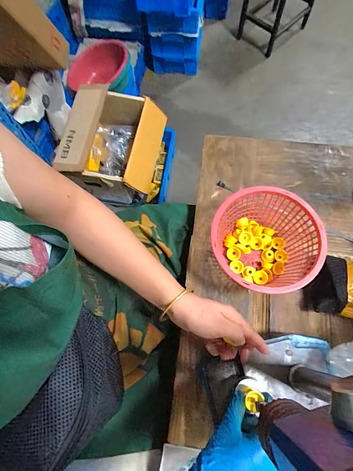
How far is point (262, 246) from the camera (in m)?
0.403
